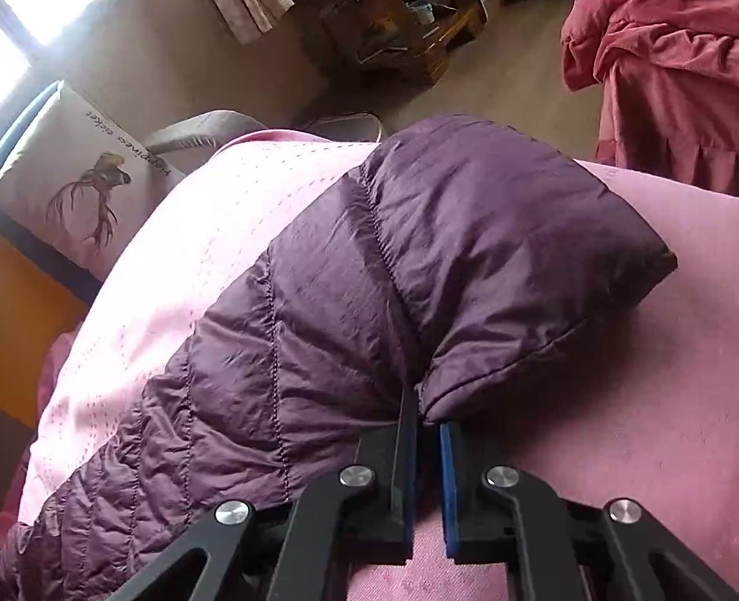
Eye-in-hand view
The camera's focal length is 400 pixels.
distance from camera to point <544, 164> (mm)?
123mm.
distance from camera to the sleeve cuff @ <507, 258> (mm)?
107mm.
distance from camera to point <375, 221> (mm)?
149mm.
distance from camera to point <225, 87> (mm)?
1208mm.
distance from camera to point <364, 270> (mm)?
136mm.
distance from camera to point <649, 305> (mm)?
109mm.
